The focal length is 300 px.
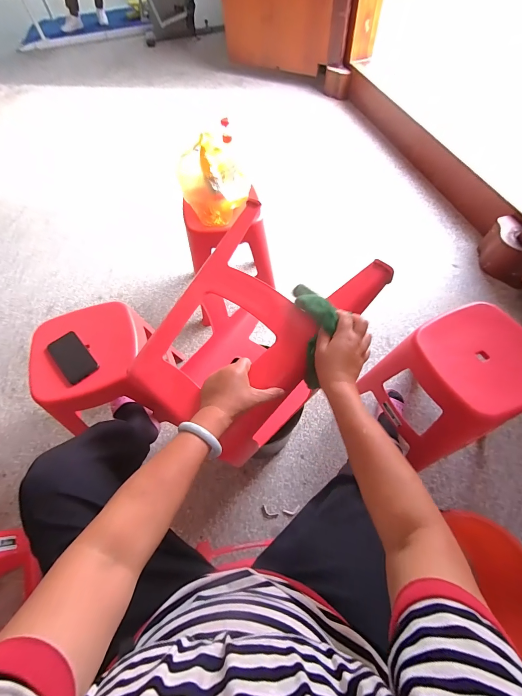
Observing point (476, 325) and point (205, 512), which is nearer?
point (476, 325)

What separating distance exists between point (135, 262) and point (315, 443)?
1255 mm

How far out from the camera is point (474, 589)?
11.45 inches

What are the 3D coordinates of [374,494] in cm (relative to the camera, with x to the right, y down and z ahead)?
(14.3, 18.5, 37.9)

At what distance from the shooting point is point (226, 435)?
1.865ft

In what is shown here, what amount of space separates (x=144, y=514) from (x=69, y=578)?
8.1cm

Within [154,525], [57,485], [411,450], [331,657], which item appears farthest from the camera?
[411,450]

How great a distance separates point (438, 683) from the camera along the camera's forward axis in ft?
0.633

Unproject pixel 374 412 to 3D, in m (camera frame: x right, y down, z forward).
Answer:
(0.429, 0.246, 1.135)

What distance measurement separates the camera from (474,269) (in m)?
1.452

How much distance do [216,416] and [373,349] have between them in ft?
3.190

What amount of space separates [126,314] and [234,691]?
80.2cm

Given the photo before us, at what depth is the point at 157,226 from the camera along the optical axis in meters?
1.897

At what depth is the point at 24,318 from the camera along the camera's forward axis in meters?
1.470

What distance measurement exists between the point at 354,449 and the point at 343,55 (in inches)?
109.51

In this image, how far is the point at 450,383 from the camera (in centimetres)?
73.8

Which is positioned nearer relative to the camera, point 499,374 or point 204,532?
point 499,374

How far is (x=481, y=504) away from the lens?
3.258 feet

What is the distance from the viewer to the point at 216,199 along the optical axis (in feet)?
3.134

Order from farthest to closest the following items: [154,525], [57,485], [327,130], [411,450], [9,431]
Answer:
[327,130]
[9,431]
[411,450]
[57,485]
[154,525]

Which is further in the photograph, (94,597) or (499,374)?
(499,374)

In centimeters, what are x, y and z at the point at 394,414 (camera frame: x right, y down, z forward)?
(42.4, 21.3, 95.6)

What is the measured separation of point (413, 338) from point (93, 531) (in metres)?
0.785
